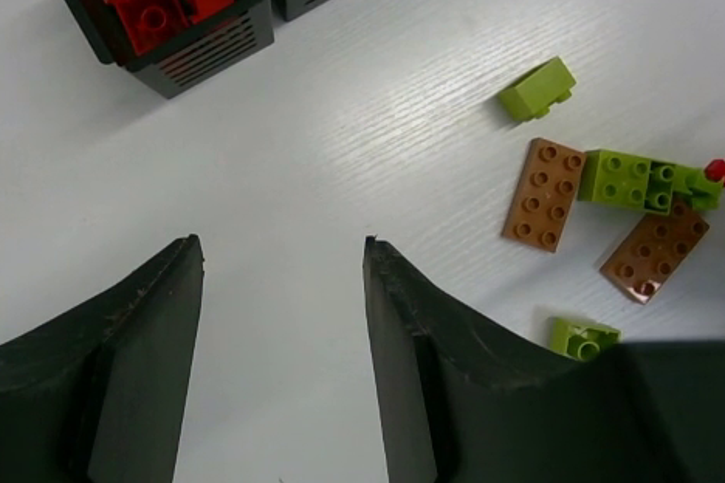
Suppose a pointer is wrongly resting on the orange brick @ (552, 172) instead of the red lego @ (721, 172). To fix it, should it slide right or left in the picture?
Right.
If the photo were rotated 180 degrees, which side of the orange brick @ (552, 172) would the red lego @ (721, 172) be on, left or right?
Left.
